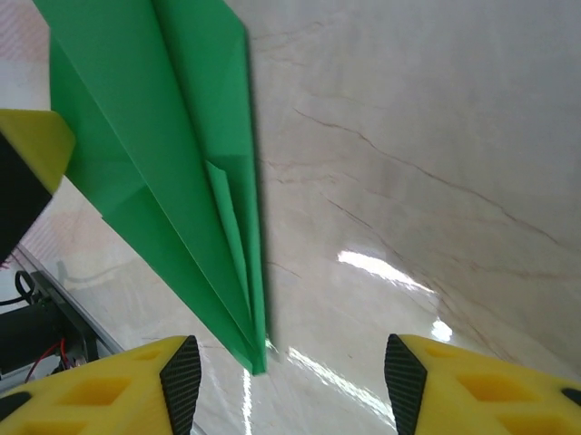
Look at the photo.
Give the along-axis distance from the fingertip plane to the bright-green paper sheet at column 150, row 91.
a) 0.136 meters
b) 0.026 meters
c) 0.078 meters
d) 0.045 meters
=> c
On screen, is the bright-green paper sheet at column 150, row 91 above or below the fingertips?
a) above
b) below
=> a
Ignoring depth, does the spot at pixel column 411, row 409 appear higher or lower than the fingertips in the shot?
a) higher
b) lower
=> b
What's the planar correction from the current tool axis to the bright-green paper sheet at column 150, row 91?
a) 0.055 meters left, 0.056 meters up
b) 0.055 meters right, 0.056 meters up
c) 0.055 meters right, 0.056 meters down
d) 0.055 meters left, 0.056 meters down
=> a
